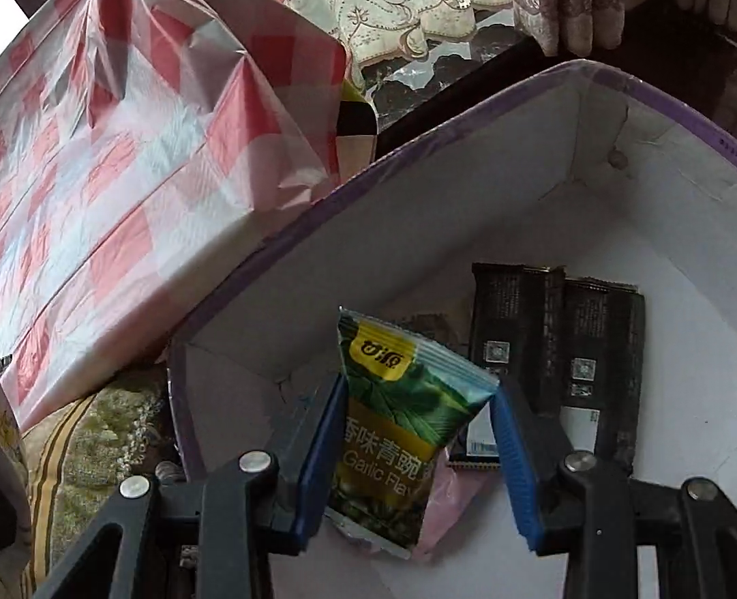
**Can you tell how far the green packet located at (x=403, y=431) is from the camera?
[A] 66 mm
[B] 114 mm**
B

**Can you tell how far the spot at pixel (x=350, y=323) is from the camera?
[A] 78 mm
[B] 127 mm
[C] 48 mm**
B

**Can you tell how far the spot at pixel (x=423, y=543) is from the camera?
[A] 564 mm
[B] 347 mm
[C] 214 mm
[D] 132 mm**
C

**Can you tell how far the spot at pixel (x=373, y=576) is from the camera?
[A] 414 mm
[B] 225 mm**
B

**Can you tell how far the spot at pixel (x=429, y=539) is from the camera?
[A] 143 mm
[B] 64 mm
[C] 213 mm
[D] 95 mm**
C

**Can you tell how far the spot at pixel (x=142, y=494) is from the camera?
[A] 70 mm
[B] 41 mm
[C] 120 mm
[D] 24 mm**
A

